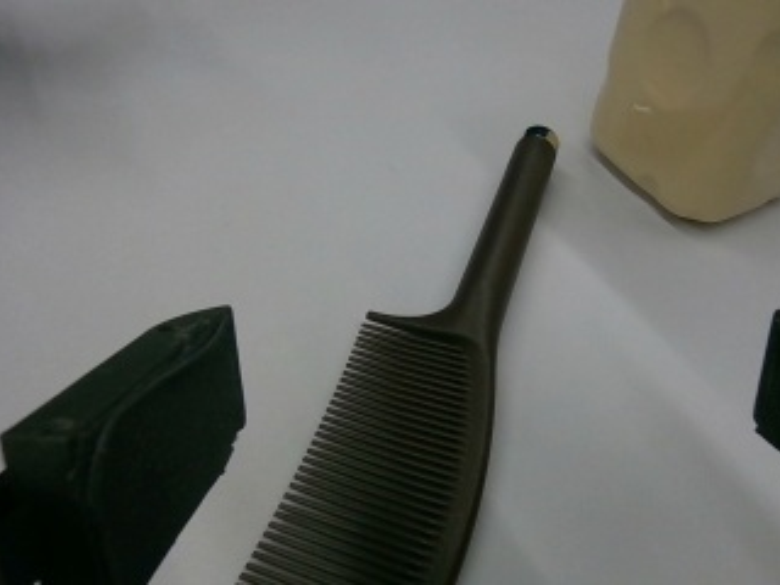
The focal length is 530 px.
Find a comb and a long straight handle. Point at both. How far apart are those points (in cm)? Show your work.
Comb: pixel (371, 522), depth ≈ 13.7 cm
Long straight handle: pixel (476, 310), depth ≈ 17.7 cm
Difference across the image ≈ 6.1 cm
Depth difference = 17.7 - 13.7 = 4.0 cm
Straight-line distance = √(difference across the image² + depth difference²) = √(6.1² + 4.0²) = 7.3 cm
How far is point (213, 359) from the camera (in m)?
0.076
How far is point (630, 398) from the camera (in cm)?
17.3
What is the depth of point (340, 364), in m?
0.176
